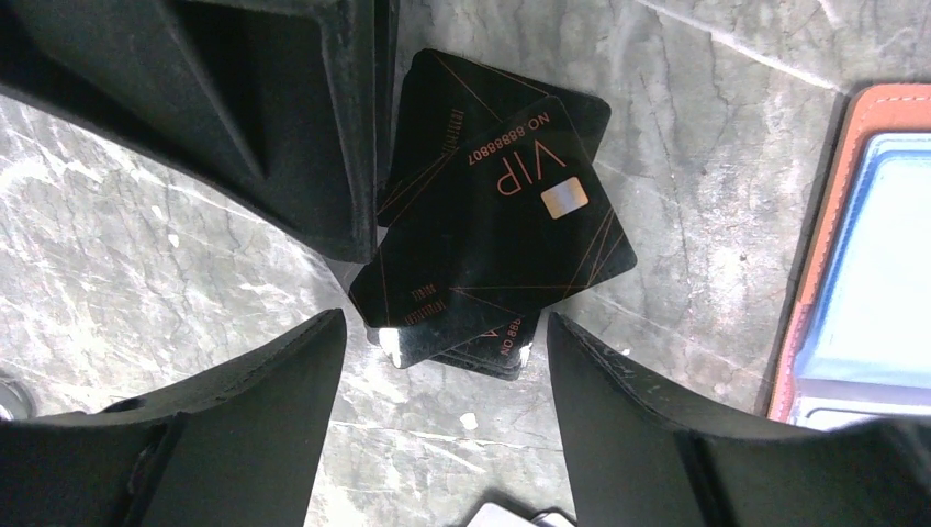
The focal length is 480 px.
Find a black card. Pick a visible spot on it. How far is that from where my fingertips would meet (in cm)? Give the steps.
Where the fingertips would meet: at (444, 322), depth ≈ 14.9 cm
Black card: at (505, 240), depth ≈ 13.9 cm
Forward = object depth - fingertip depth = 13.9 - 14.9 = -1.0 cm
Right of the fingertips ≈ 1.8 cm
Down from the fingertips ≈ -2.5 cm
Distance = sqrt(forward^2 + right^2 + down^2) = sqrt((-1.0)^2 + 1.8^2 + (-2.5)^2) = 3.2 cm
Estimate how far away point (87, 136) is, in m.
0.156
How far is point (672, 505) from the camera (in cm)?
6.2
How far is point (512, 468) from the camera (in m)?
0.175
